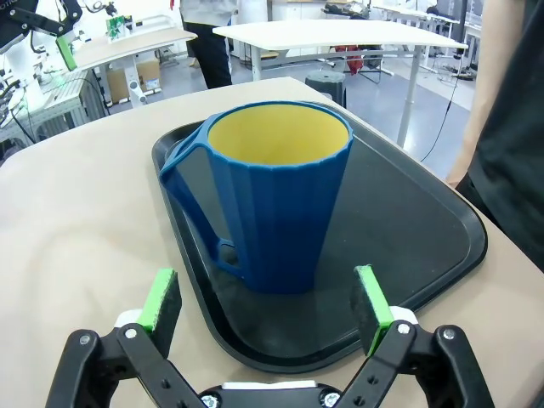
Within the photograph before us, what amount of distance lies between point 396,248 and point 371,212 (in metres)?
0.048

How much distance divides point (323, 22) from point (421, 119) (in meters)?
1.416

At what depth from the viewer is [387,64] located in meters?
3.442

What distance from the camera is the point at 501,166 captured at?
304mm

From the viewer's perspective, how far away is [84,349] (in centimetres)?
7.6

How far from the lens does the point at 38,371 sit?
162 mm

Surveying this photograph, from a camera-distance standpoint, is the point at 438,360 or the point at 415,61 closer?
the point at 438,360

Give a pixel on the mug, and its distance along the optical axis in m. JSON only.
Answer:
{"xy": [276, 200], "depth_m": 0.145}

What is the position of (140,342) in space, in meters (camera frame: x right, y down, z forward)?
(-0.041, 0.040, 0.082)

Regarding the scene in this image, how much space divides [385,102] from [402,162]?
2560 millimetres

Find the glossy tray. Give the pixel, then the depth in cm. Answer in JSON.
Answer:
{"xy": [425, 256], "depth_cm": 23.7}

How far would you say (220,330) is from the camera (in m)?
0.187

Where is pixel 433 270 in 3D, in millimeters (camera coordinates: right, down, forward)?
(132, 48, 225)

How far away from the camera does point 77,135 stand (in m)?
0.441

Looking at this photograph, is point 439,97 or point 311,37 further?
point 439,97

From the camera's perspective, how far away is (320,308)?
207 millimetres

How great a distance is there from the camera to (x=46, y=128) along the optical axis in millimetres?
1253

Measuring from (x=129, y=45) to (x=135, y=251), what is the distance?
1.320 meters

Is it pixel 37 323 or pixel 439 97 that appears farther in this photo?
pixel 439 97
